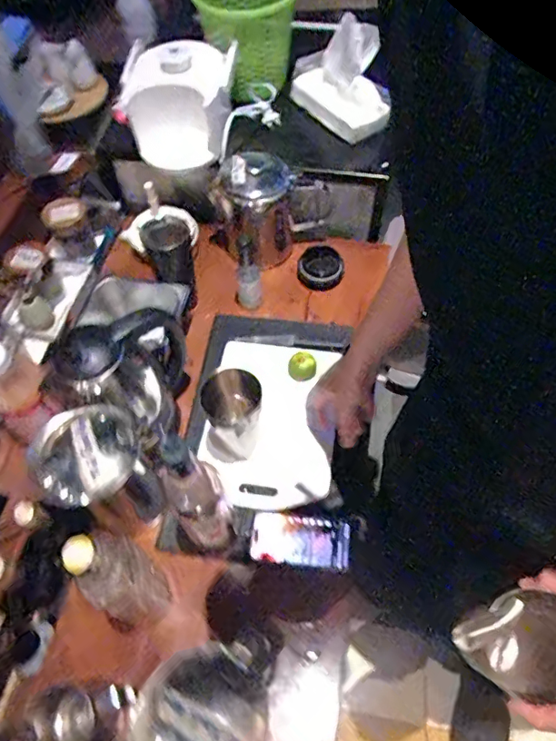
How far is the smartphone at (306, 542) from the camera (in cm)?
74.5
